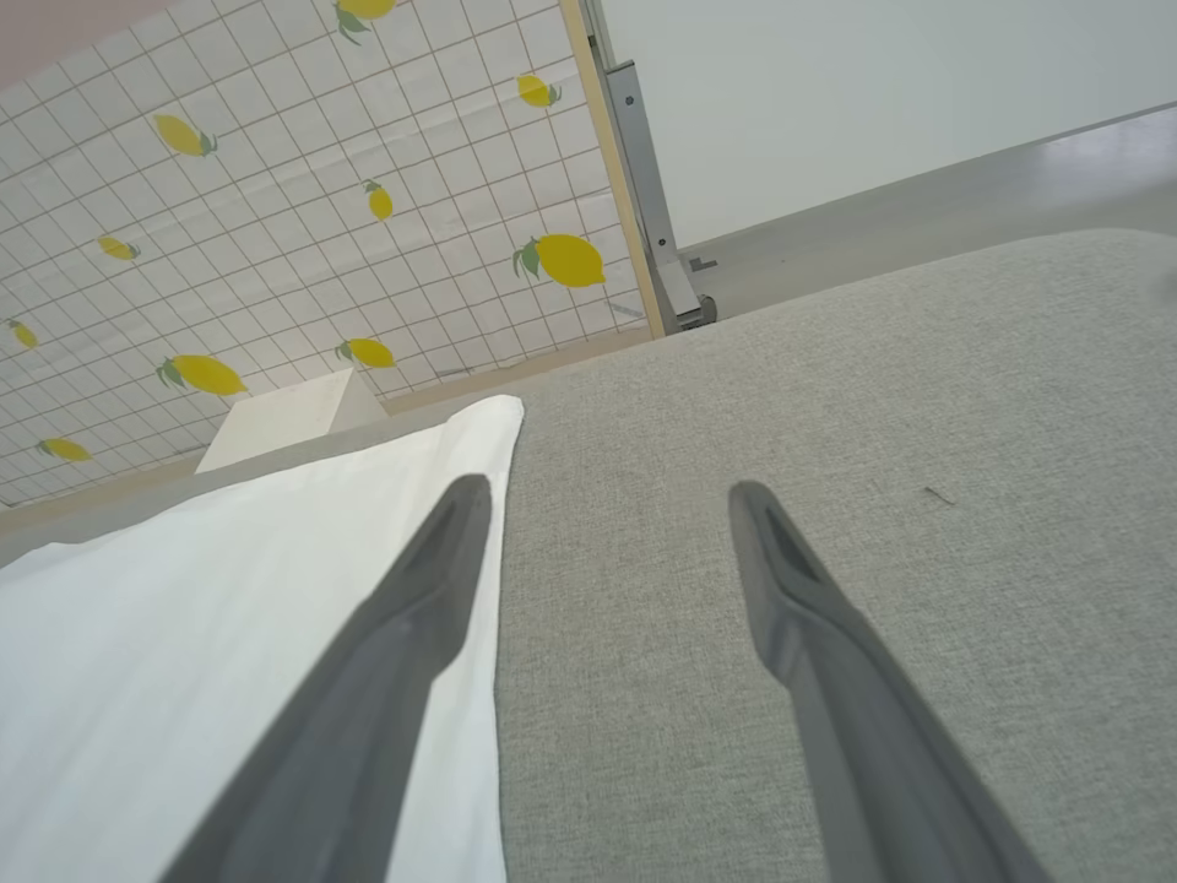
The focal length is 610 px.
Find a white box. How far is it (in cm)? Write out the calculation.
Position in the image: (288, 418)
Opposite edges: (215, 438), (371, 392)
Apparent size = sqrt((371 - 215)**2 + (438 - 392)**2) = 163 px
Real size ~ 23.5 cm
Depth = focal length * real size / apparent size = 610 * 23.5 / 163 = 87.9 cm
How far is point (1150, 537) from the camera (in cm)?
20.0
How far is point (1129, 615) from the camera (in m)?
0.185
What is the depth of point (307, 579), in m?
0.296
